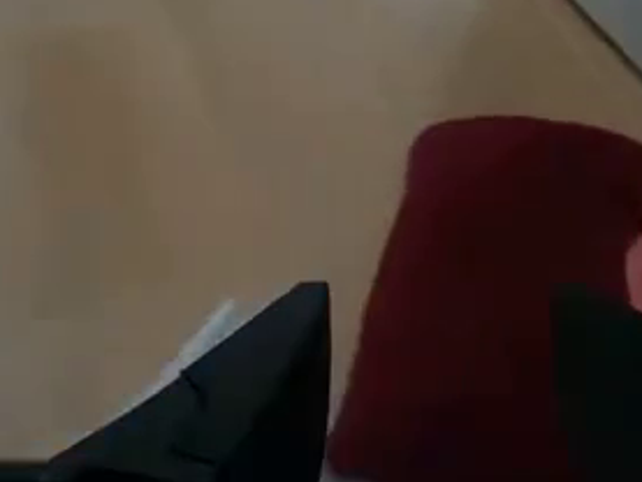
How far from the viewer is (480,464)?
0.138 metres

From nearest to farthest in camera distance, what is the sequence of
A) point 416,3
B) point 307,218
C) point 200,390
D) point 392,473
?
point 200,390
point 392,473
point 307,218
point 416,3

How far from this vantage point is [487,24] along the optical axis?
0.219m

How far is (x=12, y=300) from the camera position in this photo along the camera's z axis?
16.1cm

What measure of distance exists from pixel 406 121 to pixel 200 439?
0.143 meters

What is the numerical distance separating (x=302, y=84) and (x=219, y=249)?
5.5 cm

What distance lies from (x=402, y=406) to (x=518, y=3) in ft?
0.461

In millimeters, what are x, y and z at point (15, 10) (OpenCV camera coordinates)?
(-84, -63, 207)

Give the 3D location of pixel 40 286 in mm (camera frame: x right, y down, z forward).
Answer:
(-59, 9, 163)

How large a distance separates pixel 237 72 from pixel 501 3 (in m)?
0.087

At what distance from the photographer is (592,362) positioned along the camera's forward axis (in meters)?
0.087

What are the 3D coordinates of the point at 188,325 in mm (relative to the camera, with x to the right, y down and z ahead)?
(-27, 17, 161)

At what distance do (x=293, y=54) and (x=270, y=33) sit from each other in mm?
10

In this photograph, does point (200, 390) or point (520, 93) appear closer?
point (200, 390)

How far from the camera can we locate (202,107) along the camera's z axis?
193mm

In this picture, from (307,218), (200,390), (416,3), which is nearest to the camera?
(200,390)

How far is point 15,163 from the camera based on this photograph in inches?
7.07

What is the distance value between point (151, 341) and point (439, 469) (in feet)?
0.205

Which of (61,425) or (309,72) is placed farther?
(309,72)

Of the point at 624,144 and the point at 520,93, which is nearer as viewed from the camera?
the point at 624,144

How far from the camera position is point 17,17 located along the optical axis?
0.206 meters

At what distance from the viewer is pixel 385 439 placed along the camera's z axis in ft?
0.470

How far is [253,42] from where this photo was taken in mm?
207
